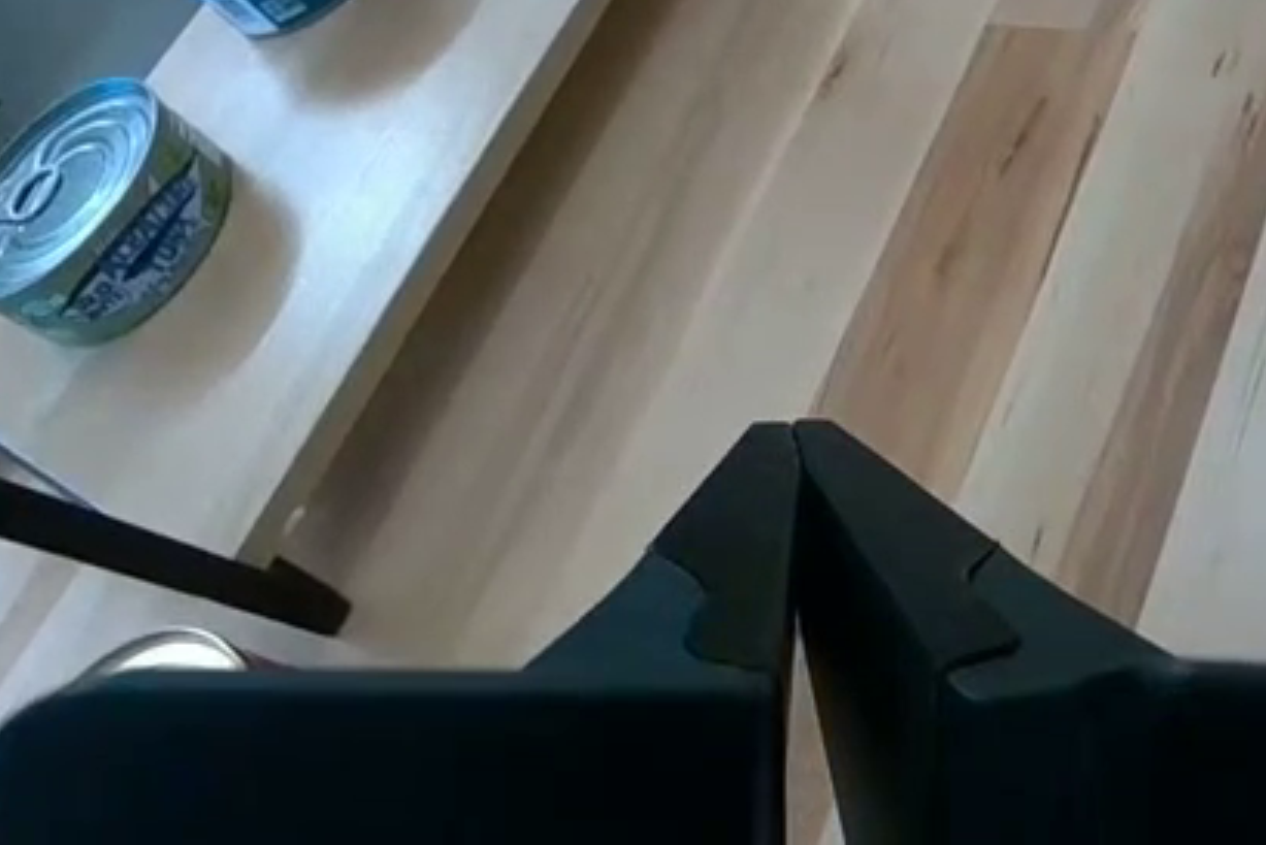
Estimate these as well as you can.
is the green-label tuna tin at (94, 212) more than 0.19 meters across
(yes/no) Answer: No
To get the green-label tuna tin at (94, 212) to the horizontal middle of the wrist-camera image, which way does it need to be moved sideways? Answer: Right
